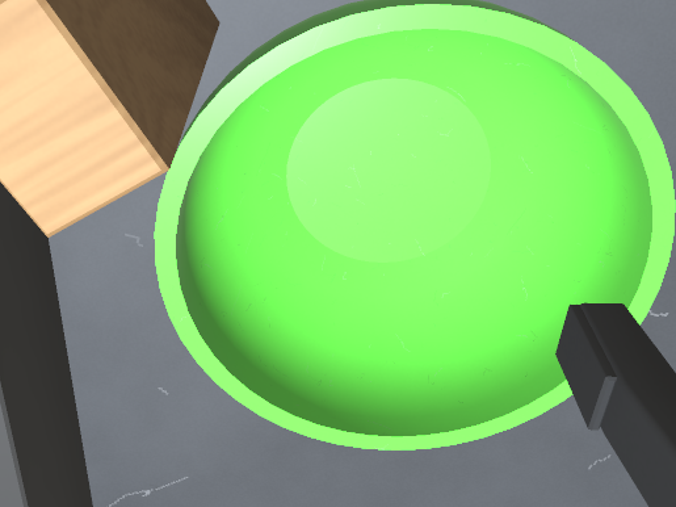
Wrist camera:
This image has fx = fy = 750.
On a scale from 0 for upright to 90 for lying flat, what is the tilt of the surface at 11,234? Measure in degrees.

0°

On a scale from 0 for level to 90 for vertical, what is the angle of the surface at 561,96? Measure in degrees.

61°

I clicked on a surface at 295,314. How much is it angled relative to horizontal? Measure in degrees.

54°

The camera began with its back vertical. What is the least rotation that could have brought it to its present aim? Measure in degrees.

58°

